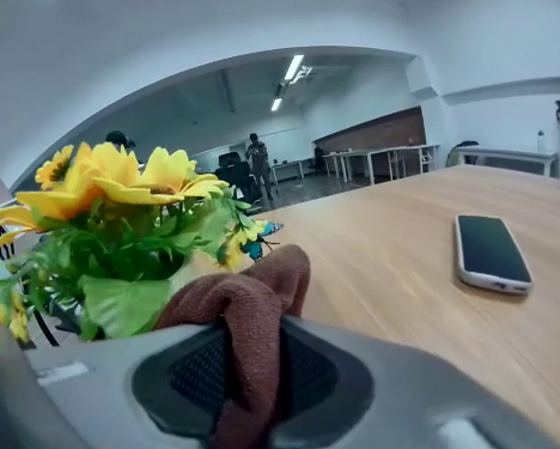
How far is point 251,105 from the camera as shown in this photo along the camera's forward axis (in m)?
4.948

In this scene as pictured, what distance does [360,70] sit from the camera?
3150 millimetres

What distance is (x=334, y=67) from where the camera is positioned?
3325 mm

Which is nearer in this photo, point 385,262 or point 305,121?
point 385,262

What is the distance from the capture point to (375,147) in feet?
13.125

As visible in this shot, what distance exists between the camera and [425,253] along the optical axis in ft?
0.639

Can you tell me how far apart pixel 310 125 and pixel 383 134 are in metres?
2.573

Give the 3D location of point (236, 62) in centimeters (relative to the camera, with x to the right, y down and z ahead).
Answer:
(-44.2, -182.1, 157.2)

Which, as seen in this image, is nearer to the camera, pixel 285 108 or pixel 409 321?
pixel 409 321

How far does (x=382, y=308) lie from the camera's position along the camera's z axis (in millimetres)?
144

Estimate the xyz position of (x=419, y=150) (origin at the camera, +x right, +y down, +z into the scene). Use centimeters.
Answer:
(214.3, -110.8, 230.6)

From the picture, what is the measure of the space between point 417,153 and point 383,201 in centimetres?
356.2

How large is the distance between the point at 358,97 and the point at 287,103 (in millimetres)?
2314

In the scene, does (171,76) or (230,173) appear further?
(230,173)

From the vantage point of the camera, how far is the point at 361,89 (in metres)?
3.438

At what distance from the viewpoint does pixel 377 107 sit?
3.313m

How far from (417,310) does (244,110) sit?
20.121 ft
